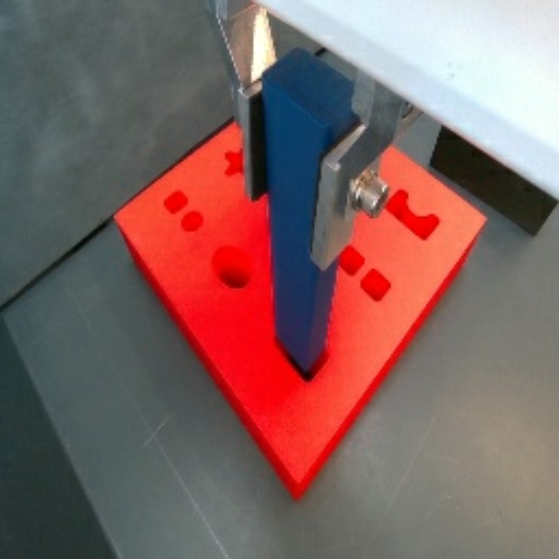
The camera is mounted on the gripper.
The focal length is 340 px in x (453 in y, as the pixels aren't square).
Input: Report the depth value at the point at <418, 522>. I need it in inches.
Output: roughly 9.2 in
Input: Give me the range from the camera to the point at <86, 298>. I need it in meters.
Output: roughly 0.324 m
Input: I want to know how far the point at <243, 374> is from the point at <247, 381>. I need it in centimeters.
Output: roughly 0.5 cm
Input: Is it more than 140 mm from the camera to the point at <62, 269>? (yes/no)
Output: yes
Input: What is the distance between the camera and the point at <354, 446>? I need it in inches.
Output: roughly 10.2 in
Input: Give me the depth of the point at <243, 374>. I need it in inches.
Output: roughly 9.2 in
